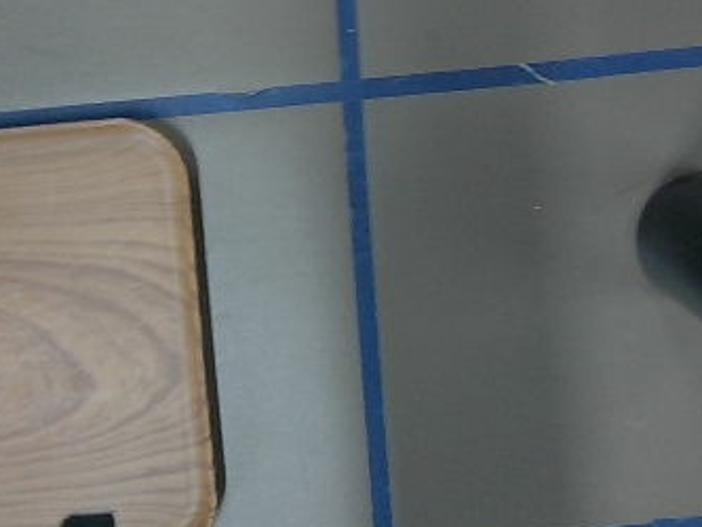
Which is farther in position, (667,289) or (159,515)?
(159,515)

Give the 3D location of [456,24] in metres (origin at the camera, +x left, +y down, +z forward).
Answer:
(-0.051, -0.116, 0.465)

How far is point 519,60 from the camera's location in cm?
46.9

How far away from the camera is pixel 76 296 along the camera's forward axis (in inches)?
18.94

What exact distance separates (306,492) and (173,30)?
240mm

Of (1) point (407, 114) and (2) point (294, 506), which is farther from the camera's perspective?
(2) point (294, 506)

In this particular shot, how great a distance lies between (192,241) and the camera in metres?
0.479

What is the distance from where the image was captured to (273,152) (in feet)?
1.551

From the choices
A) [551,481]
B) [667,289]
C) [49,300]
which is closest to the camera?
[667,289]

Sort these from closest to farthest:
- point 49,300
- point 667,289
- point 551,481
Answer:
point 667,289 → point 49,300 → point 551,481

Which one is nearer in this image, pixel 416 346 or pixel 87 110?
pixel 87 110

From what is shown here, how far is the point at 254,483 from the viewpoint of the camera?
0.504m

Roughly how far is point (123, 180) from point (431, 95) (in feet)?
0.510

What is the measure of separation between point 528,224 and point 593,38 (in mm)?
96

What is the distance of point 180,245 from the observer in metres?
0.479

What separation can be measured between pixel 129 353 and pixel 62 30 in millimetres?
161

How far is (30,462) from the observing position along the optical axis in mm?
496

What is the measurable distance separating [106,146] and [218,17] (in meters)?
0.082

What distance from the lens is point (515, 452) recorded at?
1.666 ft

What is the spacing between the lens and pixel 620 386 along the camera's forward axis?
1.652 feet

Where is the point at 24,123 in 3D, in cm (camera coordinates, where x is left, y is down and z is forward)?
(15.8, -6.8, 46.4)

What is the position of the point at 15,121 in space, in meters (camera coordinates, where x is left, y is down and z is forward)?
(0.162, -0.069, 0.464)

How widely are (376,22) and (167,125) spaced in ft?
0.370
